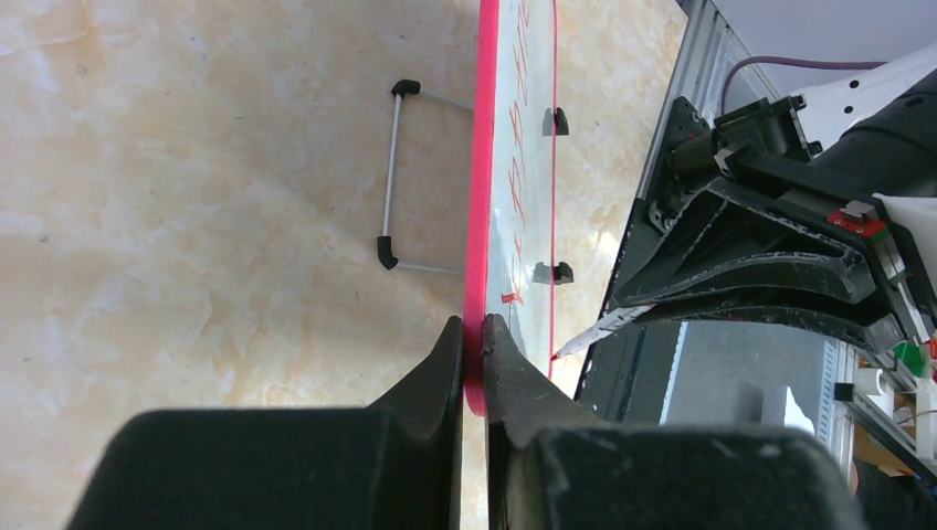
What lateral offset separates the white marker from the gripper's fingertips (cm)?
8.3 centimeters to the right.
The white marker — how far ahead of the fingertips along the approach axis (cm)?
7.4 centimeters.
